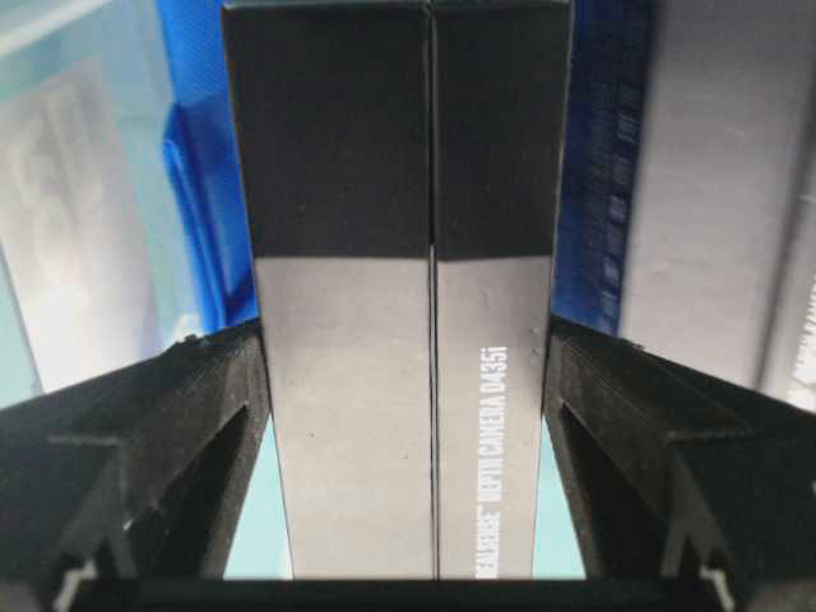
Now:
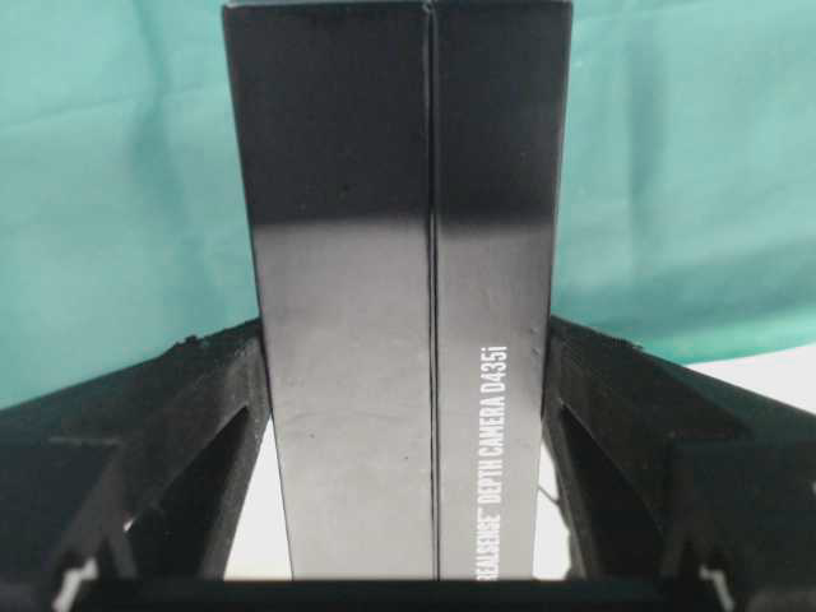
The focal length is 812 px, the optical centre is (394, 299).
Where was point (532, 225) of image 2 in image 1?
moved
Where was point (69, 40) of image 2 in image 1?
hidden
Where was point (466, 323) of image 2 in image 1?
moved
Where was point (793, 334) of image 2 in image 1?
out of view
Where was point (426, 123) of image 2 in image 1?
moved
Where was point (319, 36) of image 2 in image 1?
moved
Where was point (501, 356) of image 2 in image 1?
moved
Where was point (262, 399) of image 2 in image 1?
on the gripper
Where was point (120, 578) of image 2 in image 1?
on the gripper
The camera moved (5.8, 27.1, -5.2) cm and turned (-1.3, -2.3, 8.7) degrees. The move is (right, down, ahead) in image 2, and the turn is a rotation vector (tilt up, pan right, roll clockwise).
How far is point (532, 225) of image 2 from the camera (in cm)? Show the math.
Same point in image 1: it moved, so can't triangulate
Estimated depth ≈ 13.6 cm
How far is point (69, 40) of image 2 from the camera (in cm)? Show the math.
Same point in image 1: hidden, so can't triangulate
Estimated depth ≈ 41.9 cm
